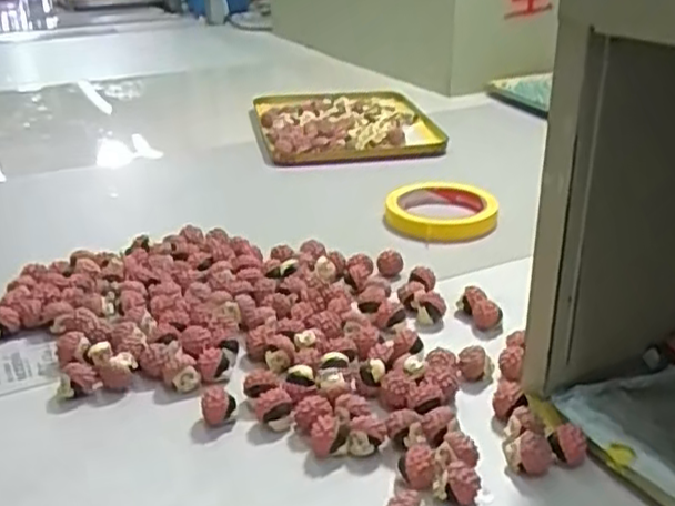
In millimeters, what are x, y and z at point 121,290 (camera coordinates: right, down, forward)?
(-151, 26, 545)

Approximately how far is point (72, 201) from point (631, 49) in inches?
25.10

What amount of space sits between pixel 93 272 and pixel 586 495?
365 millimetres

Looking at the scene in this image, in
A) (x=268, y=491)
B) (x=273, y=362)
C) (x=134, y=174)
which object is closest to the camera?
(x=268, y=491)

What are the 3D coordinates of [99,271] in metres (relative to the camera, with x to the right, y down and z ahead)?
(-0.172, 0.013, 0.566)

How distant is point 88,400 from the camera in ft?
1.485

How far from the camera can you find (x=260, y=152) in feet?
2.807

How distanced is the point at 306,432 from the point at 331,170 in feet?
1.507

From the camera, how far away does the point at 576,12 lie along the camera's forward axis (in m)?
0.346

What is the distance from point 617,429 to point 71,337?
1.069 ft

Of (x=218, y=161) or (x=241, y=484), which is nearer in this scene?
(x=241, y=484)

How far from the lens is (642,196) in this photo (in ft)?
1.378

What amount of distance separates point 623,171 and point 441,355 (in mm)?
145

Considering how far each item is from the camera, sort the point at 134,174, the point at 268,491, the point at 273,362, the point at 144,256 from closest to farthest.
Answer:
1. the point at 268,491
2. the point at 273,362
3. the point at 144,256
4. the point at 134,174

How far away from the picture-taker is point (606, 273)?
16.77 inches

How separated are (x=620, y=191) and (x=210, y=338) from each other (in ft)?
0.830

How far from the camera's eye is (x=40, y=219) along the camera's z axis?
0.888 m

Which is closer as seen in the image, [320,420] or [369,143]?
[320,420]

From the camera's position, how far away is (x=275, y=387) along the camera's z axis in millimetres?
428

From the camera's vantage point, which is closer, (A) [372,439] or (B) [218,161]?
(A) [372,439]

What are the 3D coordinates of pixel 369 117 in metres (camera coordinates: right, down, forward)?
(0.037, -0.161, 0.917)

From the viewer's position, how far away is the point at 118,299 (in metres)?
0.541

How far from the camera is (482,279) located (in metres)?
0.584
